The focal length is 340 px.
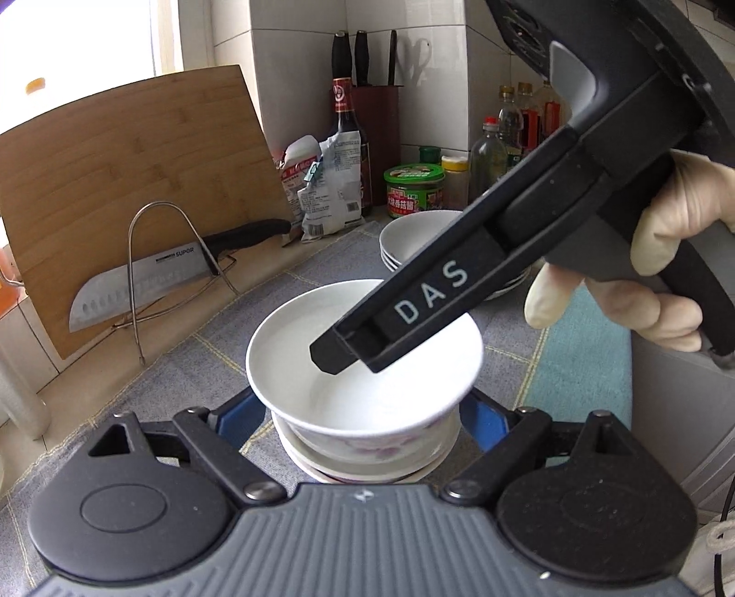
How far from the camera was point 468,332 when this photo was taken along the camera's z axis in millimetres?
152

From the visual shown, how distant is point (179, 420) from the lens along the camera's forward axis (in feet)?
0.288

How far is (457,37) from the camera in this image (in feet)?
1.451

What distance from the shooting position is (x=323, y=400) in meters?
0.170

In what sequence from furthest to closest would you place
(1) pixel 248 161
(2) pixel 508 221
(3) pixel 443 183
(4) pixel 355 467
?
1. (3) pixel 443 183
2. (1) pixel 248 161
3. (4) pixel 355 467
4. (2) pixel 508 221

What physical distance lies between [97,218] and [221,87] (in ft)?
0.774

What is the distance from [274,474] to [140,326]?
28.0 cm

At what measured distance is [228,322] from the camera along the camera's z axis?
361 millimetres

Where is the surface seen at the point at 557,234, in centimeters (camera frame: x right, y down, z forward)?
(4.1, -1.5, 6.3)

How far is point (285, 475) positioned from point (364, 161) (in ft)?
1.568

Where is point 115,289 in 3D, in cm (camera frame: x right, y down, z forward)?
(-24.8, -1.8, 27.7)

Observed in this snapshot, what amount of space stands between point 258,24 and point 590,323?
62.2 cm

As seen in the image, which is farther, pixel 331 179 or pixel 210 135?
pixel 331 179

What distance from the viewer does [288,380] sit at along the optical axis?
160 millimetres

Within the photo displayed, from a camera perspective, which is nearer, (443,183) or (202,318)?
(202,318)

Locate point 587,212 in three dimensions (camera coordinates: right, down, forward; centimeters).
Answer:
(4.8, -2.0, 6.0)

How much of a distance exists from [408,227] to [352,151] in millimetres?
166

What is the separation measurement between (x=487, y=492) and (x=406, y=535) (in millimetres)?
20

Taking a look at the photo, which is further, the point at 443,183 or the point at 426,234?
the point at 443,183

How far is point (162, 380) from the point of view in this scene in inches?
11.39

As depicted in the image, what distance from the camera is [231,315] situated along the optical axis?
369 mm

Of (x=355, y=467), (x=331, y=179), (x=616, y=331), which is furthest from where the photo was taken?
(x=331, y=179)

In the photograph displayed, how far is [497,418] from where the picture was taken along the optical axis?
10.7cm
